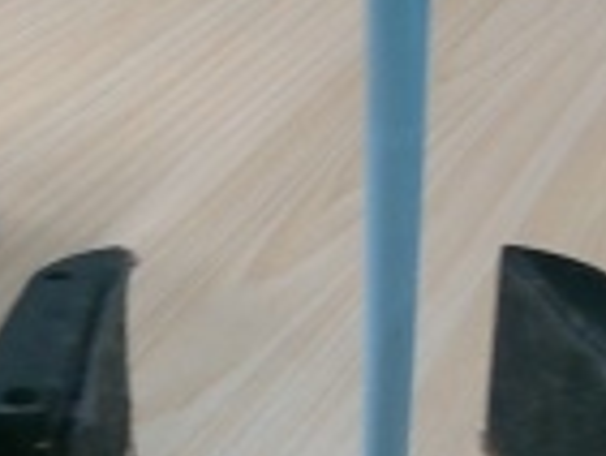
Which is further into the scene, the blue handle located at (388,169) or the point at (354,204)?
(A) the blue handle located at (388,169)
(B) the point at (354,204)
(B) the point at (354,204)

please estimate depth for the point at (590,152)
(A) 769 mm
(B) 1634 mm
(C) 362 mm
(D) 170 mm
(C) 362 mm

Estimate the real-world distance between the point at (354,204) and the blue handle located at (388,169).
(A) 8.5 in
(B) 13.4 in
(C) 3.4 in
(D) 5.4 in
(A) 8.5 in

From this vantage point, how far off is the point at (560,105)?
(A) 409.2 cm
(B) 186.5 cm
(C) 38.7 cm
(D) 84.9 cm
(C) 38.7 cm

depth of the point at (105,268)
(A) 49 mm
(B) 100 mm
(B) 100 mm

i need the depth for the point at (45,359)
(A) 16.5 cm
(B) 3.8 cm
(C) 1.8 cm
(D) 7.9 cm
(D) 7.9 cm

